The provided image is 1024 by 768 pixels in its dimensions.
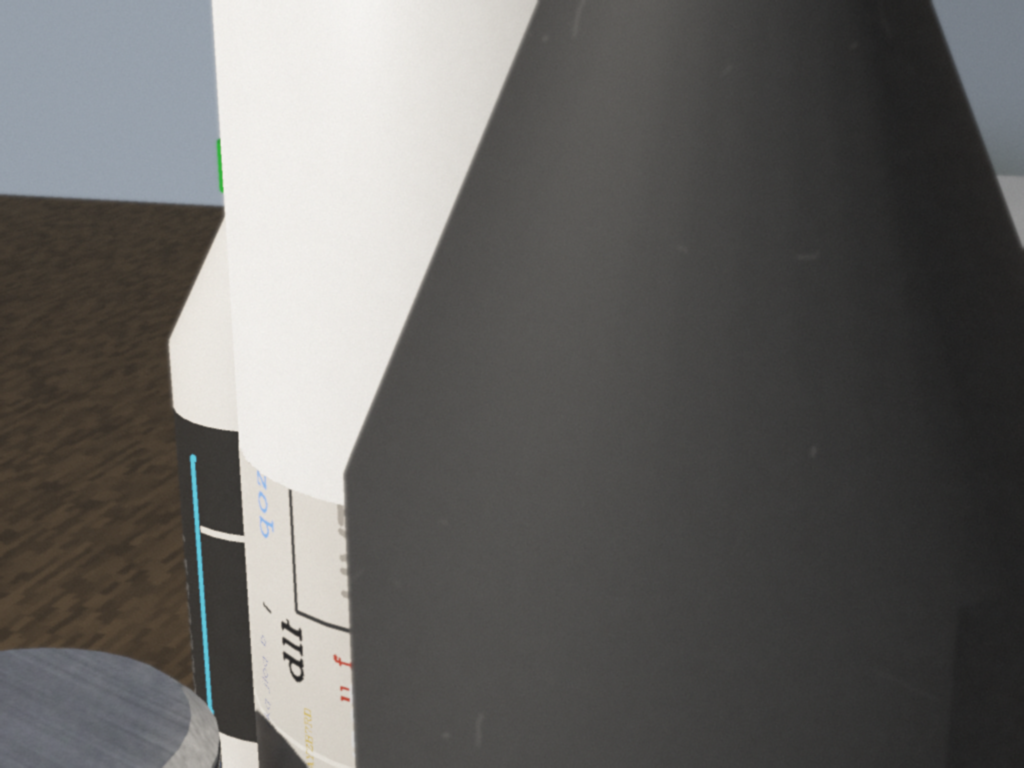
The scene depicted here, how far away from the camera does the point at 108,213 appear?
5380mm

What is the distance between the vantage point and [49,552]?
8.624ft

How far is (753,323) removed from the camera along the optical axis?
13.3cm

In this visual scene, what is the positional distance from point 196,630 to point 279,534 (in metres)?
0.218

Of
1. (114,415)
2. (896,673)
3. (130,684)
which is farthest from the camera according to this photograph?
(114,415)

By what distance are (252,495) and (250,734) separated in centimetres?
21.2

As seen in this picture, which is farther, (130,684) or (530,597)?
(130,684)

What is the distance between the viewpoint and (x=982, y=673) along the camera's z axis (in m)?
0.137

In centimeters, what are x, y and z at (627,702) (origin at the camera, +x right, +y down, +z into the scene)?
(0.9, 2.6, 13.4)

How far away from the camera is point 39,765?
0.773 feet

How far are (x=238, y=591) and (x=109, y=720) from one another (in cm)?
19.6

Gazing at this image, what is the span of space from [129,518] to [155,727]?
8.516 ft

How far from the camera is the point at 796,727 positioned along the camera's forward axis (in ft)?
0.436

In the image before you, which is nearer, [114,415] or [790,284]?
[790,284]

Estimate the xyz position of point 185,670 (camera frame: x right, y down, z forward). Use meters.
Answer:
(-0.443, 0.389, 2.227)

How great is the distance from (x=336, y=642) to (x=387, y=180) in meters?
0.073

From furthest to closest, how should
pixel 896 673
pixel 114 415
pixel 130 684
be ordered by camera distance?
pixel 114 415 → pixel 130 684 → pixel 896 673

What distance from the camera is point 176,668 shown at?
7.325ft

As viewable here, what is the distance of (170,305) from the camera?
13.719 feet

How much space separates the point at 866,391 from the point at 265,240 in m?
0.127

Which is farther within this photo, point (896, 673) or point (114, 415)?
point (114, 415)

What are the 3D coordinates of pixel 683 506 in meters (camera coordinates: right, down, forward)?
(0.014, 0.010, 0.132)

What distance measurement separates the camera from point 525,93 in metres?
0.147
